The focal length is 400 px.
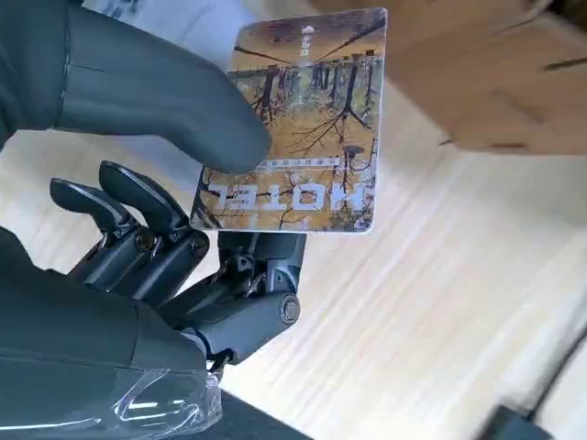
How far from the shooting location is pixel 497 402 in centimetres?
32.0

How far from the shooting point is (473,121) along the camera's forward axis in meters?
0.225

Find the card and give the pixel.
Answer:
[304,128]

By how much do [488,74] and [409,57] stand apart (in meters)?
0.041

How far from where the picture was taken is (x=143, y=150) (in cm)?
19.8

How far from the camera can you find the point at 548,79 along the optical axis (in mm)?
166

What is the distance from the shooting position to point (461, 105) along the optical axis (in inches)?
8.62

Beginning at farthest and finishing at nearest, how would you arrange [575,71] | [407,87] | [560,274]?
[560,274], [407,87], [575,71]

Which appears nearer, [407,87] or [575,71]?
[575,71]

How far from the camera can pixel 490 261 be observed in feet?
0.952

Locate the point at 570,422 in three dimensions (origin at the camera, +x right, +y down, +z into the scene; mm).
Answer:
(231, 169, 347)

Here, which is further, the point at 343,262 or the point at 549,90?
the point at 343,262

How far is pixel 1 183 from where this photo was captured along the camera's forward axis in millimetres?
180

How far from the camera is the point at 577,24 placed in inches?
5.99

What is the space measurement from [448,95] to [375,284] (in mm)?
120

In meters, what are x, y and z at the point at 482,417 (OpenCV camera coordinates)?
(0.147, 0.155, 0.319)

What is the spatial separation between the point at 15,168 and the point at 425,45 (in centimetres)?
20.5

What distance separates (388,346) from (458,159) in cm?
13.2
